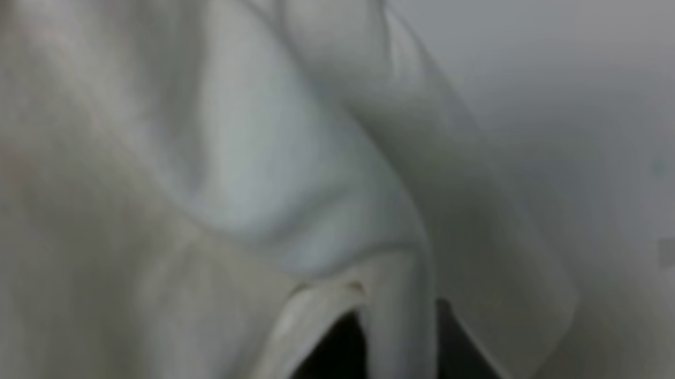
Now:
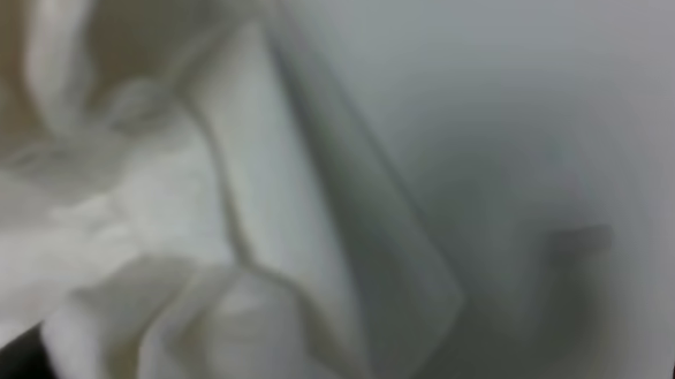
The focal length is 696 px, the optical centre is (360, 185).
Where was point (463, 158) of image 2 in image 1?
[573, 153]
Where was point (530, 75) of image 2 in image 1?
[631, 79]
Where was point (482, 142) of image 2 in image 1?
[589, 138]
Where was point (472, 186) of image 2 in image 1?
[581, 177]
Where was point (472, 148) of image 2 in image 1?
[581, 143]
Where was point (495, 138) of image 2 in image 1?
[601, 135]
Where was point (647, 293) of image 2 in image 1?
out of view
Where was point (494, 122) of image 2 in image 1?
[600, 121]
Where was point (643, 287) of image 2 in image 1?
out of view
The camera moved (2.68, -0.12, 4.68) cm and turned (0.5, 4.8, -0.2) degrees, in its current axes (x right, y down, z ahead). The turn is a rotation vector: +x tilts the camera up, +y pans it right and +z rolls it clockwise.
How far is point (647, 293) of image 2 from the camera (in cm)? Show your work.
Same point in image 1: out of view, so can't triangulate
Depth ~ 28.4 cm
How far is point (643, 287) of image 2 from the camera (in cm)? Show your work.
Same point in image 1: out of view, so can't triangulate
Depth ~ 28.3 cm
